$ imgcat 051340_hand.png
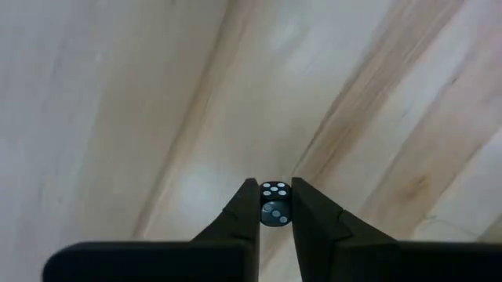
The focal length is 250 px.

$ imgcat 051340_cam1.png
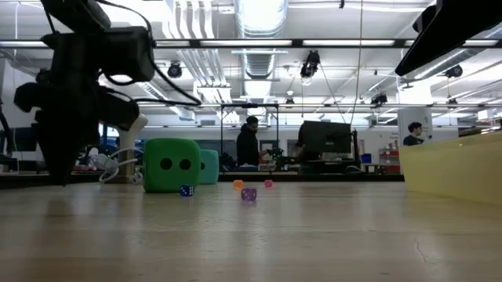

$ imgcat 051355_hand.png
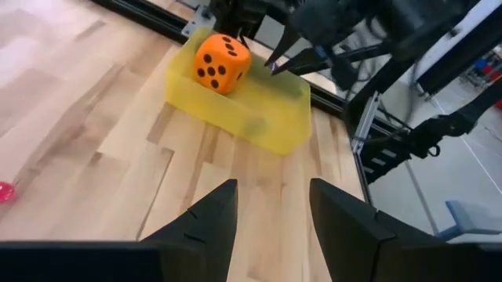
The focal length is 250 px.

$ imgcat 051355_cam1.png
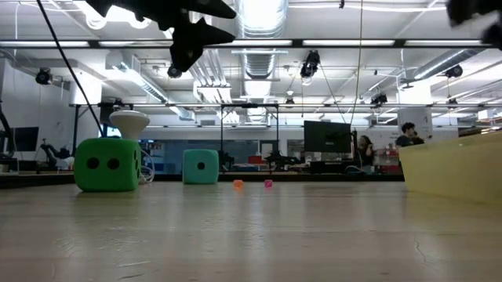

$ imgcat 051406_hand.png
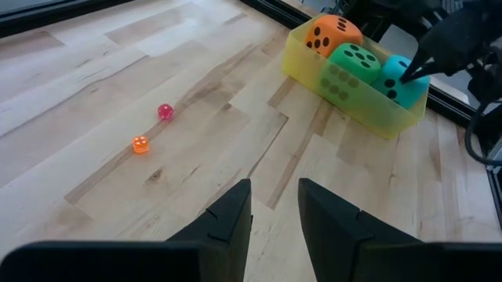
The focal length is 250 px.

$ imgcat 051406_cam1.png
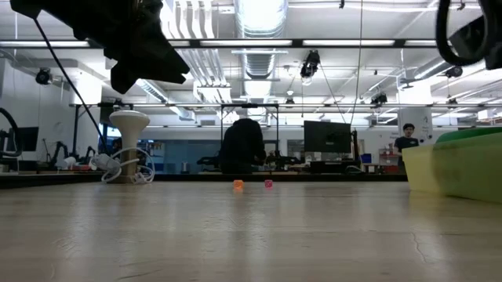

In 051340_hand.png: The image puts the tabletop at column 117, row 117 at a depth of 10.2 cm.
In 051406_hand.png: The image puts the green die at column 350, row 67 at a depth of 40.0 cm.
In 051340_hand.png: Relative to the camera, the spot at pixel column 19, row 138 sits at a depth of 10.1 cm.
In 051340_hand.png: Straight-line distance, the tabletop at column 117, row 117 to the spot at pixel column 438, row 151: 15.1 cm.
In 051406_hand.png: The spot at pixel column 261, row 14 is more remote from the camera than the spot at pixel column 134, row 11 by 14.8 cm.
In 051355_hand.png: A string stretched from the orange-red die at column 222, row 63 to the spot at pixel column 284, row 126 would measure 17.5 cm.
